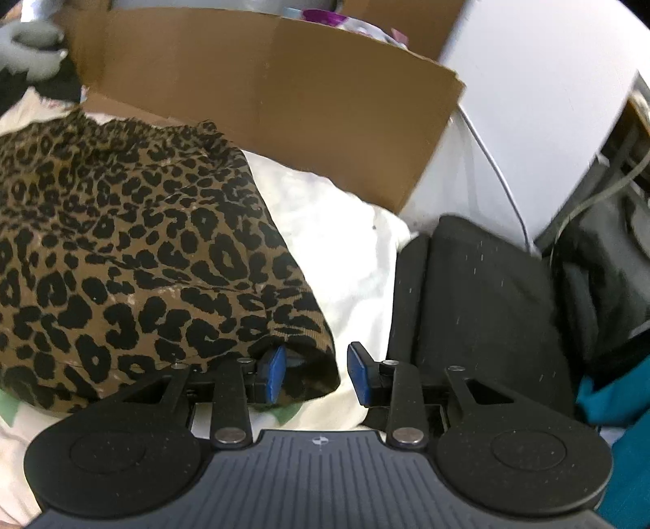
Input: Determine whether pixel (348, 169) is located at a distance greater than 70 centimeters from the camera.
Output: No.
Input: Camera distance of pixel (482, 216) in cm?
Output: 34.4 centimeters.
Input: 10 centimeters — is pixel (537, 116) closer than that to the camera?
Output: No.
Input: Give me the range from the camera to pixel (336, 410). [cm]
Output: 16.8 centimeters.
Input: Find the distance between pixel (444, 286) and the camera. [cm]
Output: 24.1 centimeters.
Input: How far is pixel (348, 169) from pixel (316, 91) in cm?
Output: 10.7 centimeters.
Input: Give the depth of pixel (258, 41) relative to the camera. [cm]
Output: 29.0 centimeters.
